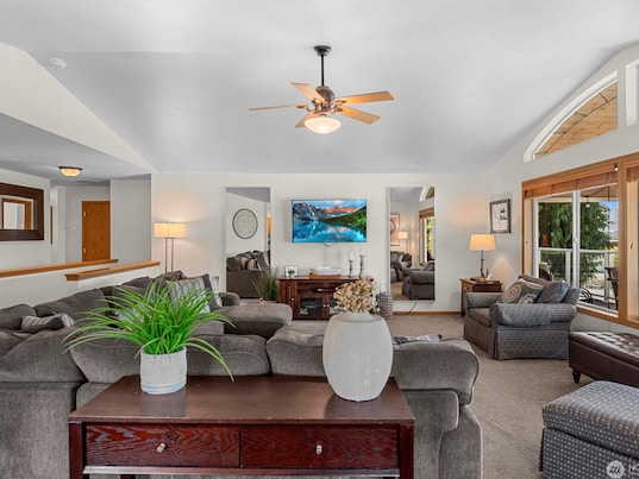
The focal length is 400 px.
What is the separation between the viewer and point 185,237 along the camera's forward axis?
21.5 ft

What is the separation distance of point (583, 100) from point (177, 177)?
18.4ft

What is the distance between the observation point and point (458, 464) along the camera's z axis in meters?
1.72

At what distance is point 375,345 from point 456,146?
485 centimetres

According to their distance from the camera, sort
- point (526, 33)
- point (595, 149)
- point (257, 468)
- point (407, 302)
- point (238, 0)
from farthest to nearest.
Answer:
point (407, 302), point (595, 149), point (526, 33), point (238, 0), point (257, 468)

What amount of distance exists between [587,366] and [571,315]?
97 centimetres

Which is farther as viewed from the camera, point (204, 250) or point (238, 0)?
point (204, 250)

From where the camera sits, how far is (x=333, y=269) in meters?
6.43

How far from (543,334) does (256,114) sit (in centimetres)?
399

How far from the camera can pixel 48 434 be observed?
1.69 m

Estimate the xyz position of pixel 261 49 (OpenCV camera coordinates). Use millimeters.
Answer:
(-480, -1564, 3311)

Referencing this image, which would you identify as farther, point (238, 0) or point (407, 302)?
point (407, 302)

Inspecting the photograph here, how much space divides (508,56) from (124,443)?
411 cm

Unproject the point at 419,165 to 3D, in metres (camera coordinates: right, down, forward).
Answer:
(1.55, -1.15, 6.32)

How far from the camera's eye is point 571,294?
433cm

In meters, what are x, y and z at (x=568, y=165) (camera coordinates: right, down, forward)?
(2.83, -0.84, 4.65)

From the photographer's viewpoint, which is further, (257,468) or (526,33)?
(526,33)

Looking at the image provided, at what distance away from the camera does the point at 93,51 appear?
335cm

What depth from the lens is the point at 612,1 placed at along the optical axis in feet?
9.04

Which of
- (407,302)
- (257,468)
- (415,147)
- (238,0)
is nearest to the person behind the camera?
(257,468)

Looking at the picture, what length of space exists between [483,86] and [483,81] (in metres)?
0.09

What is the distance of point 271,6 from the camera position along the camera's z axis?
8.72 feet

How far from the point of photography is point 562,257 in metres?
5.09
